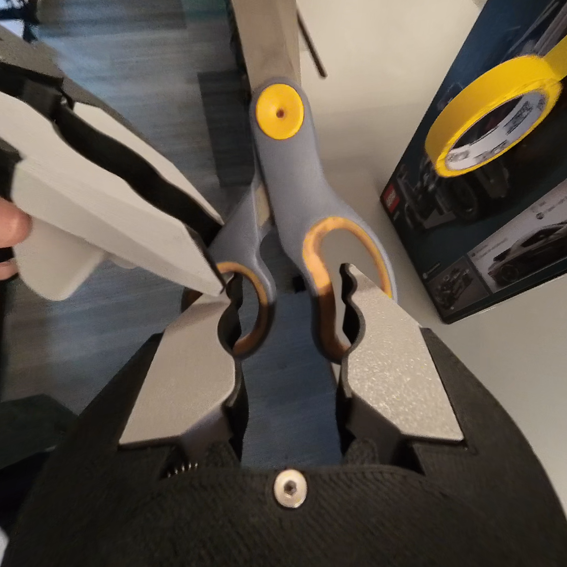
Query: I'd like the distance from the camera to the scissors at x=286, y=191. Give it in millimetres. Roughly is fine. Number only.
Result: 115
Query: I'd like the distance from the camera to the dark box at x=503, y=230. Give it in millimetres. Roughly is fine. Number only.
Result: 307
Query: I'd like the distance from the camera to the surface at x=405, y=272. Give it in millimetres. Roughly is fine. Number only.
Result: 482
Query: I'd like the distance from the camera to the white table at x=560, y=384. Give it in millimetres. Roughly is fine. Number only.
Result: 412
